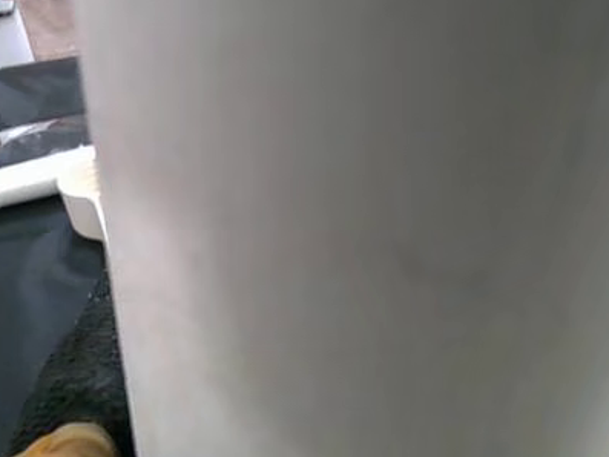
Can you tell how far the spot at pixel x=32, y=241 is from the camera?
The depth is 407 mm.
Which is more close to camera, the spot at pixel x=69, y=270 or the spot at pixel x=470, y=290?
The spot at pixel x=470, y=290, by the look of it.
does the spot at pixel x=479, y=266 exceed 20 mm in distance from the camera
Yes or no?
Yes
